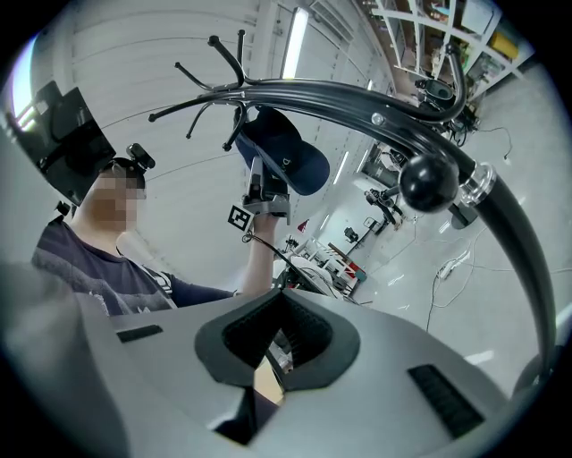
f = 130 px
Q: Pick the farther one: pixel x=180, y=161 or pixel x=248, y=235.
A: Pixel x=180, y=161
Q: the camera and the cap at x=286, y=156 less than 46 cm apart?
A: Yep
